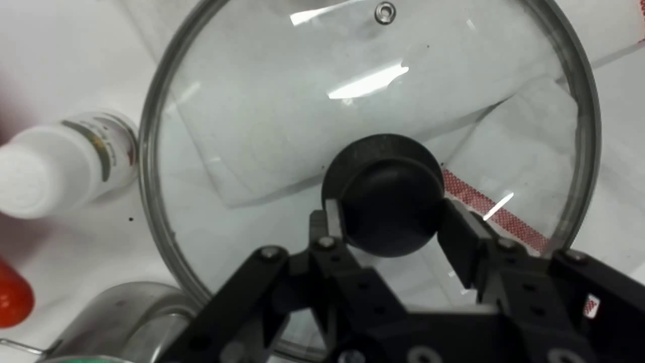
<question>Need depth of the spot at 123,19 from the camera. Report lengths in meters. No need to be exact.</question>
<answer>0.19 meters</answer>
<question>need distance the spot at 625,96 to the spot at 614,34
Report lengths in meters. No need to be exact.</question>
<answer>0.04 meters</answer>
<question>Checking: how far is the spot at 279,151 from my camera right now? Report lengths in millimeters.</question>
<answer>205 millimeters</answer>
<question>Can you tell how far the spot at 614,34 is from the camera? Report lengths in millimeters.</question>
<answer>205 millimeters</answer>
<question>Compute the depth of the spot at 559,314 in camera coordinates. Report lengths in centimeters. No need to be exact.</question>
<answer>9 centimeters</answer>
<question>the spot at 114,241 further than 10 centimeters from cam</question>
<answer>yes</answer>
